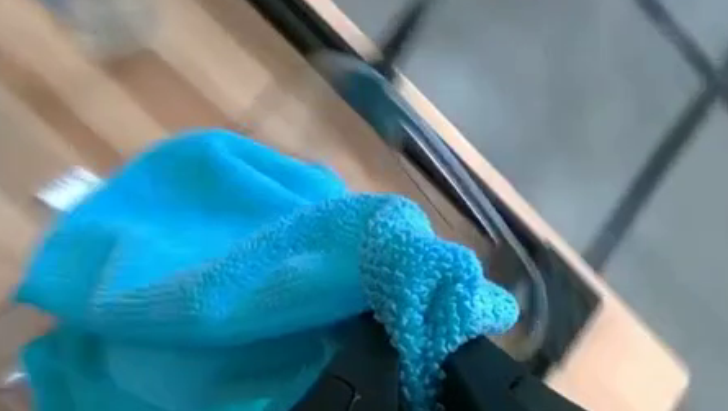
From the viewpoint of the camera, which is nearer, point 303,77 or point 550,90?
point 303,77

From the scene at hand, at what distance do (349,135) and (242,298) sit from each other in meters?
0.241

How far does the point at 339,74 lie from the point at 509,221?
0.149 meters

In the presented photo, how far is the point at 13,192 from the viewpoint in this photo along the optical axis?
0.290 meters

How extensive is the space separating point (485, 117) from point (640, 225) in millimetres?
569

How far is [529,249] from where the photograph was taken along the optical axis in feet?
1.163

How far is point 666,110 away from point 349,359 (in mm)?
1818

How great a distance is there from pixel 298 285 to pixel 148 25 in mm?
275

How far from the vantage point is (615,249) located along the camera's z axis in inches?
57.86

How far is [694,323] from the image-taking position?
4.995 feet

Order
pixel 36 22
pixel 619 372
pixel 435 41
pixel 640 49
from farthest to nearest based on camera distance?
pixel 640 49
pixel 435 41
pixel 619 372
pixel 36 22

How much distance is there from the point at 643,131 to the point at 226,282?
169.6cm

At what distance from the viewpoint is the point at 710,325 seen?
1.542 metres

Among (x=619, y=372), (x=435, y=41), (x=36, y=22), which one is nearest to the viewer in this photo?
(x=36, y=22)

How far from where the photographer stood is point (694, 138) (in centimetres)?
163.3

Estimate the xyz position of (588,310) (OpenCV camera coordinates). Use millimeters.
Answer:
(153, 72, 356)

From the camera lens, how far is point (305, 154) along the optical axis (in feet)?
1.117

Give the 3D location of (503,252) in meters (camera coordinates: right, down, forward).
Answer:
(0.093, 0.032, 0.353)

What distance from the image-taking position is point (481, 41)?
144.0cm

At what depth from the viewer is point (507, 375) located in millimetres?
72

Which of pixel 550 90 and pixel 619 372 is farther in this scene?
pixel 550 90

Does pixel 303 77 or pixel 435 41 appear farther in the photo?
pixel 435 41

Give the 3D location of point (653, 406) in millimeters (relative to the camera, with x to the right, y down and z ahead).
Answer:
(208, 144, 368)
